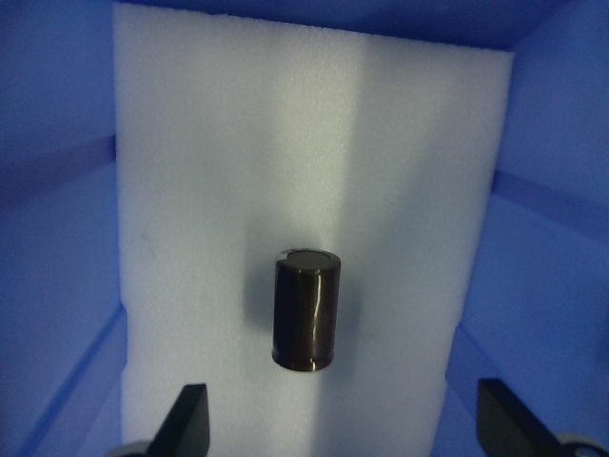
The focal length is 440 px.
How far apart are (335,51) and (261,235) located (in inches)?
3.75

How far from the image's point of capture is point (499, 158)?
0.221m

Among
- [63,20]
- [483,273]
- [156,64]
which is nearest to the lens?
[63,20]

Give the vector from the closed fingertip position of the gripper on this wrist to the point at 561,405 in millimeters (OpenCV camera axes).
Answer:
(89, 11, 13)

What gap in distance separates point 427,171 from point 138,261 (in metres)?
0.153

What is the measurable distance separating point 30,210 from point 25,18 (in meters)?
0.060

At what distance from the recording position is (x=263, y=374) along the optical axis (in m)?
0.247

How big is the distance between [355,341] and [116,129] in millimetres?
164

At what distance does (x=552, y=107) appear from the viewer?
0.609ft

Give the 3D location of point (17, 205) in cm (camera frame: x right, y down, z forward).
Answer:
(-9.2, -0.6, 13.8)

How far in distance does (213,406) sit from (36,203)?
6.10 inches

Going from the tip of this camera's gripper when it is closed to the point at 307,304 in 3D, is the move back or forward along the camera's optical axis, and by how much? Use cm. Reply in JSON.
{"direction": "forward", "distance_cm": 4.3}

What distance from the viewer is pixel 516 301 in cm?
20.3

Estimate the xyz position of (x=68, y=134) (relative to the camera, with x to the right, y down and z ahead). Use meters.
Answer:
(-0.090, -0.034, 0.164)

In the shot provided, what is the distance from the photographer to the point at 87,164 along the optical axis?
179 mm

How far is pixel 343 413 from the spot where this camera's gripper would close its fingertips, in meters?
0.112

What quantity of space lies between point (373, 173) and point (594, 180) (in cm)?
9.5

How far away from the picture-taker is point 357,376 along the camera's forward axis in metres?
0.253

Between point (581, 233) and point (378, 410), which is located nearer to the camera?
point (581, 233)

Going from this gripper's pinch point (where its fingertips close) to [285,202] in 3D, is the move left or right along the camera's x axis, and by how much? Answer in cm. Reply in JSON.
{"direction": "left", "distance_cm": 2.3}

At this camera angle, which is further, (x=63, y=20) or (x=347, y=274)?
(x=347, y=274)

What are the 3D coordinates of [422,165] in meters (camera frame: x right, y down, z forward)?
(0.056, -0.031, 0.222)

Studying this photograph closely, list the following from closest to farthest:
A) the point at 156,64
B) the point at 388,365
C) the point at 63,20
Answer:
the point at 63,20 < the point at 156,64 < the point at 388,365

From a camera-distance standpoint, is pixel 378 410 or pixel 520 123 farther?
pixel 378 410

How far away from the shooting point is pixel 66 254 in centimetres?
17.0

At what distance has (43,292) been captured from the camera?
0.511 feet

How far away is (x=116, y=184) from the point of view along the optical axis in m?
0.208
